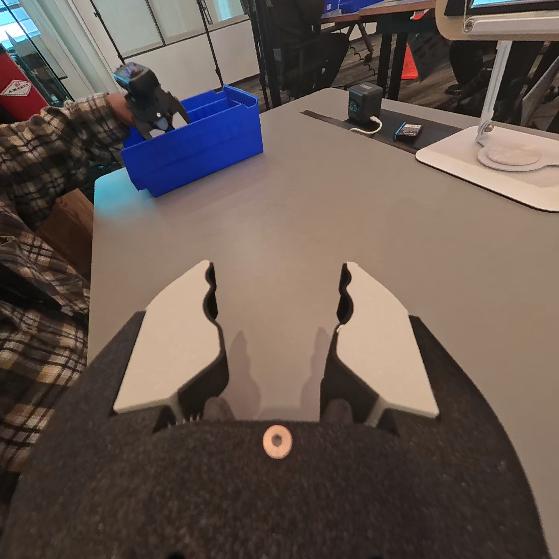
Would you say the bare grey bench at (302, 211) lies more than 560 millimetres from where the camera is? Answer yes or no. No
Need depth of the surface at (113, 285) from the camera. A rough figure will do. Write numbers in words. Three hundred forty-nine millimetres
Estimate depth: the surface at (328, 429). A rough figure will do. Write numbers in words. Fifty-one millimetres
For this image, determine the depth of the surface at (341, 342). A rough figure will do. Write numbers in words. Seventy-seven millimetres
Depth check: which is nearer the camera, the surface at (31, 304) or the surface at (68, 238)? The surface at (31, 304)
